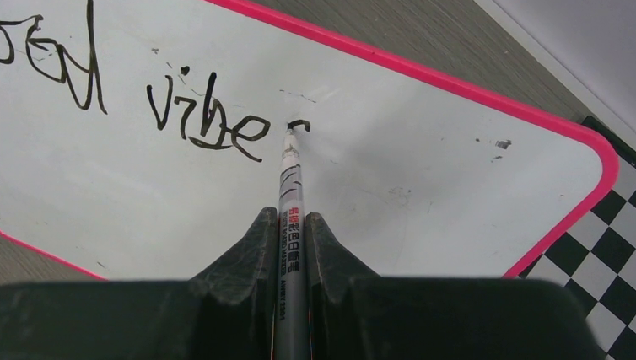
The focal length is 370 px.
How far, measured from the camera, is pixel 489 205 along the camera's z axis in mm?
193

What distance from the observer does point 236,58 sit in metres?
0.178

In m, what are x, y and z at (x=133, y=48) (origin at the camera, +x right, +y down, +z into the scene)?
(-0.099, -0.071, 0.189)

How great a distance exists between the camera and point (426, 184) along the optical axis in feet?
0.639

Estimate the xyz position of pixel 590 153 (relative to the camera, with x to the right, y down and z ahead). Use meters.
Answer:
(0.120, -0.012, 0.165)

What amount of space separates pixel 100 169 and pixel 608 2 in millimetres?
496

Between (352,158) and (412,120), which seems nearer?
(412,120)

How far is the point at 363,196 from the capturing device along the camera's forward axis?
8.24 inches

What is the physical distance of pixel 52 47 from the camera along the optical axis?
20.1 centimetres

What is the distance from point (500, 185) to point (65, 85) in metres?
0.256

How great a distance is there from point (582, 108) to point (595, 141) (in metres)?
0.347

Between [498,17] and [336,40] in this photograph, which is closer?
[336,40]

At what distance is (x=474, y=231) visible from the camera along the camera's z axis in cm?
20.5

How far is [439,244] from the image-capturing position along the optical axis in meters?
0.216

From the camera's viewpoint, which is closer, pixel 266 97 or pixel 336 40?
pixel 336 40

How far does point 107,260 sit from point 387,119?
0.948ft

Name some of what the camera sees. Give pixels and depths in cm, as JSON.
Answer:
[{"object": "grey whiteboard marker", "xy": [291, 222], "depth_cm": 12.9}, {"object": "small fresh stroke", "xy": [298, 125], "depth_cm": 19.2}]

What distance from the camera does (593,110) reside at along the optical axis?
444 millimetres
